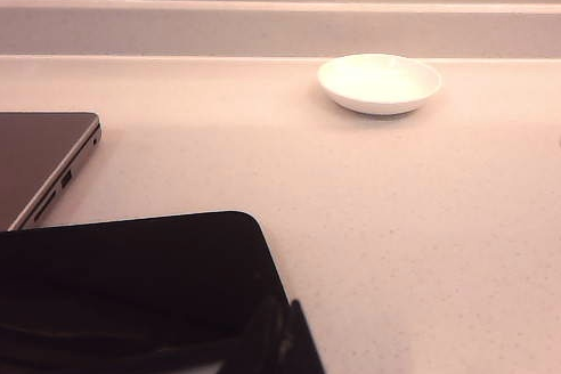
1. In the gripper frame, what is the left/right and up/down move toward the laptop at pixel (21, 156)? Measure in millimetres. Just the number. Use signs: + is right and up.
(-175, -94)
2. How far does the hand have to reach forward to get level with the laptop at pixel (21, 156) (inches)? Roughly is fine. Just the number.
7
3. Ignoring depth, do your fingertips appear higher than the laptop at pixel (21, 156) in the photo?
no
